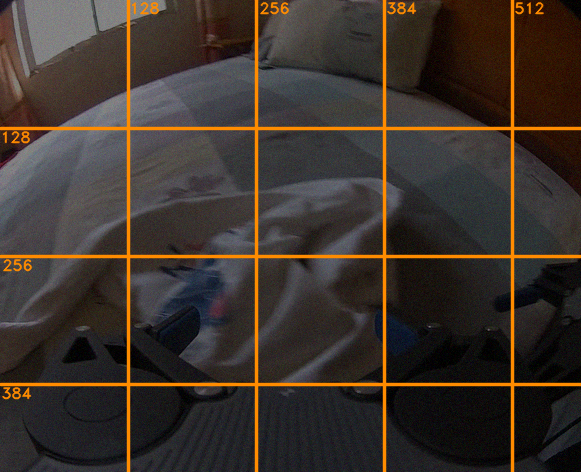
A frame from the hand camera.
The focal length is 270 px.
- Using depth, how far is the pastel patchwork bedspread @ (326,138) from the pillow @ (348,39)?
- ~51.1 cm
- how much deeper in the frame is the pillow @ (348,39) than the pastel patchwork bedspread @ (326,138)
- ~18.9 cm
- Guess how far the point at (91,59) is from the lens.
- ~136.3 cm
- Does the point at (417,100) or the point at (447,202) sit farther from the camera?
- the point at (417,100)
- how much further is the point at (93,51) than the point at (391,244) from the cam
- ~101.2 cm
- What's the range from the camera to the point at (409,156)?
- ~44.3 cm
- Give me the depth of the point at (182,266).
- ~29.6 cm
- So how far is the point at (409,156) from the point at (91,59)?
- ~243.6 cm
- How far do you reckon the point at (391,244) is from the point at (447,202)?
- ~14.2 cm
